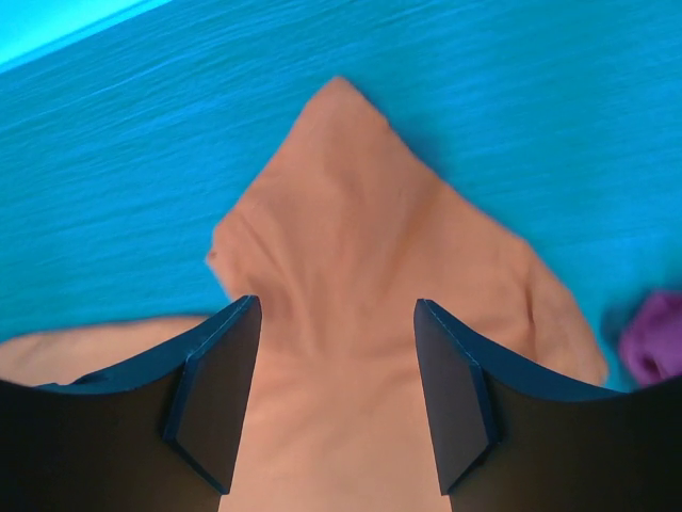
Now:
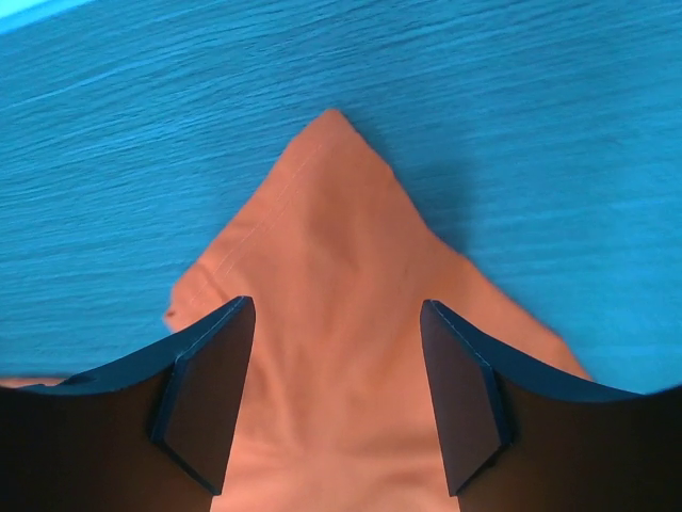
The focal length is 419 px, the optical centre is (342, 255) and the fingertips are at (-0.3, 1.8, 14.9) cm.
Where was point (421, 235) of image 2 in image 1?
[411, 168]
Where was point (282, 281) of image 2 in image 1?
[302, 216]
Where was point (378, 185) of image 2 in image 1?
[376, 132]
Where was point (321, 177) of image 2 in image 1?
[331, 130]
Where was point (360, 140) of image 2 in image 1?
[362, 98]
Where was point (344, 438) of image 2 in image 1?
[356, 347]
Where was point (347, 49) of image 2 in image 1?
[349, 31]
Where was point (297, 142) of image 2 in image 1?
[311, 105]
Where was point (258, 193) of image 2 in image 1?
[281, 149]
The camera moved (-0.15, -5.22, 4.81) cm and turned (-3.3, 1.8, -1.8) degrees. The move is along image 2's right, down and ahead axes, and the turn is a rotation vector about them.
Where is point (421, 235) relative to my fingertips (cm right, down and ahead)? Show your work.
Same point in image 1: (411, 168)
Lens distortion: small
Without the rotation = (411, 168) rotated by (3.3, -1.8, 1.8) degrees = (401, 145)
Disparity in y = 145 - 235 = -90 px
Pixels from centre = 145 - 255 = -110 px
Depth = (focal length * move down - pixels from centre * move ahead) / disparity = (419 * (-5.22) - (-110) * 4.81) / (-90) = (-2187.18 - (-529.1)) / (-90) = -1658.08 / (-90) = 18.4 cm
Right of the camera = (x - centre x) * depth / focal length = (421 - 342) * 18.4 / 419 = 3.5 cm
Down from the camera = (y - centre y) * depth / focal length = (235 - 255) * 18.4 / 419 = -0.9 cm
Offset = (right, down, depth) - fingertips = (3.5, -0.9, 18.4) - (-0.3, 1.8, 14.9) = (3.8, -2.7, 3.5) cm
Between the fingers? no
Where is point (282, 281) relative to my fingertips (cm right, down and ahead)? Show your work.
Same point in image 1: (302, 216)
Lens distortion: small
Without the rotation = (302, 216) rotated by (3.3, -1.8, 1.8) degrees = (290, 190)
Disparity in y = 190 - 281 = -91 px
Pixels from centre = 190 - 255 = -65 px
Depth = (focal length * move down - pixels from centre * move ahead) / disparity = (419 * (-5.22) - (-65) * 4.81) / (-91) = (-2187.18 - (-312.65)) / (-91) = -1874.53 / (-91) = 20.6 cm
Right of the camera = (x - centre x) * depth / focal length = (282 - 342) * 20.6 / 419 = -2.9 cm
Down from the camera = (y - centre y) * depth / focal length = (281 - 255) * 20.6 / 419 = 1.3 cm
Offset = (right, down, depth) - fingertips = (-2.9, 1.3, 20.6) - (-0.3, 1.8, 14.9) = (-2.6, -0.5, 5.7) cm
Between the fingers? no
